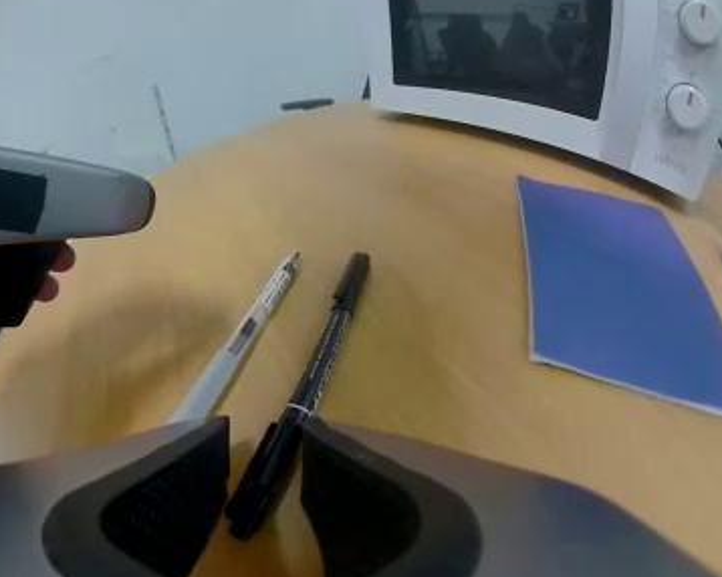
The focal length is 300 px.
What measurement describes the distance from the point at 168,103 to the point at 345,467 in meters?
1.734

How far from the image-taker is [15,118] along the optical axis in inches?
33.39

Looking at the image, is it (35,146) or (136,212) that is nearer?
(136,212)

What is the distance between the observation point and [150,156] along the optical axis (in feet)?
2.967

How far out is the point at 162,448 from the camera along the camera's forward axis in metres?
0.069

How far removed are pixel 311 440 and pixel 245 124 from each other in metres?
1.644

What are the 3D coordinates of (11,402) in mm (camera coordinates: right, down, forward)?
(-191, 72, 95)

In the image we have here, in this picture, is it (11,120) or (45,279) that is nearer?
(45,279)

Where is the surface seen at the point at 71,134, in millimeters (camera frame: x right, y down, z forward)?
(-1539, -873, 1060)

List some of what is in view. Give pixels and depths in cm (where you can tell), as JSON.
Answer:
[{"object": "white pen", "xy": [243, 325], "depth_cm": 14.3}, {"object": "white microwave", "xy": [535, 43]}, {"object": "black pen", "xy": [315, 372], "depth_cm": 12.7}]

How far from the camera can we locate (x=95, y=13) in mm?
745

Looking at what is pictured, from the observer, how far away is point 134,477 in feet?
0.173

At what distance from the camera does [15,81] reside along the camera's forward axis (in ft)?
2.414

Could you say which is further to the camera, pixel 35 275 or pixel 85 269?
pixel 85 269

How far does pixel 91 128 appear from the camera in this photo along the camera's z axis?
3.573 ft

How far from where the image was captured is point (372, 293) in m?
0.172

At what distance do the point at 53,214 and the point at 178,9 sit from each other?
164.4cm

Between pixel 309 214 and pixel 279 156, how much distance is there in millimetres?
167
